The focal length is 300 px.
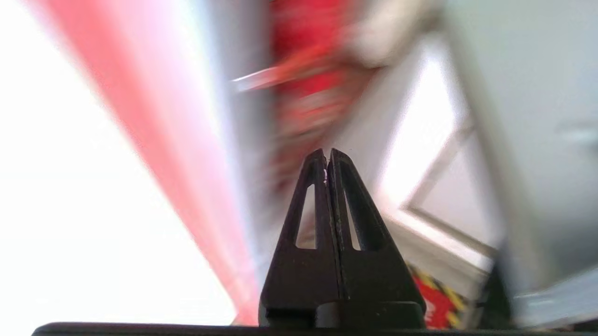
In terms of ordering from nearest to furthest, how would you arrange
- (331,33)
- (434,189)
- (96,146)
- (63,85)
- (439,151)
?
1. (63,85)
2. (96,146)
3. (331,33)
4. (439,151)
5. (434,189)

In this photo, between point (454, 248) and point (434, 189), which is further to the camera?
point (454, 248)

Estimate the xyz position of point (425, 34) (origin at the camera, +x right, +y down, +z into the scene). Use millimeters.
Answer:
(273, -288, 635)

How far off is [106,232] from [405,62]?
0.602 m

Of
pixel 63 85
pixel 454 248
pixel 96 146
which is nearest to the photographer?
pixel 63 85

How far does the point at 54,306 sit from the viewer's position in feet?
1.268

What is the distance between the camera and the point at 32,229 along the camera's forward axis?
0.315 meters

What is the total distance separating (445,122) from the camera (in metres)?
0.859

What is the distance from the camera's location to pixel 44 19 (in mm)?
232

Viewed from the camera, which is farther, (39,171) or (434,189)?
(434,189)

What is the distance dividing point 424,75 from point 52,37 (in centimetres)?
77.9

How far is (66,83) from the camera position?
261 millimetres

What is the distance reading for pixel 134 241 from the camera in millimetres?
405

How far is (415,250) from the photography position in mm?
1322

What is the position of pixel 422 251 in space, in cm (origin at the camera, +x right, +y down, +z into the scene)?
(54.9, 34.5, 131.7)

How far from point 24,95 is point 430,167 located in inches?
39.55

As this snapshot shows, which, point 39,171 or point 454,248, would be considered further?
point 454,248

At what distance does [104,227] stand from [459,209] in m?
1.107

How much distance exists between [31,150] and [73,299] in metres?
0.234

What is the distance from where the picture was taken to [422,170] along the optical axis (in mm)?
1025

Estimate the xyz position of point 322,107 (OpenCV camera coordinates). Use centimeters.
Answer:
(3.9, -9.3, 43.8)

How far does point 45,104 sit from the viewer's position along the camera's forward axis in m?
0.258

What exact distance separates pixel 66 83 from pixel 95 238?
19.4 centimetres
